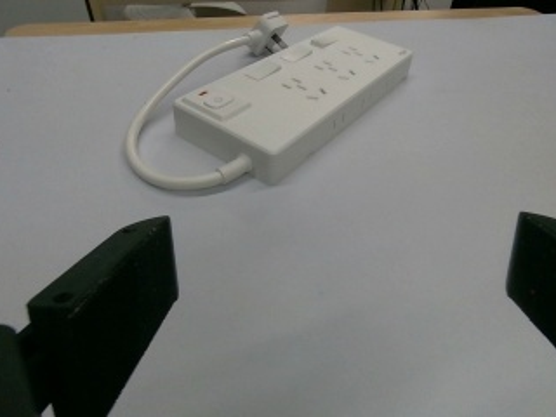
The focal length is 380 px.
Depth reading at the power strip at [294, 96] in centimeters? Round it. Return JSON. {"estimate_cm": 27}
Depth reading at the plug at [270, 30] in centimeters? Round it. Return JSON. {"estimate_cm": 34}
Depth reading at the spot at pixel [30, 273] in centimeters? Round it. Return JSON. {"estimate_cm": 18}
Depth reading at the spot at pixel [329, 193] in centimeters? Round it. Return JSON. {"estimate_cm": 23}
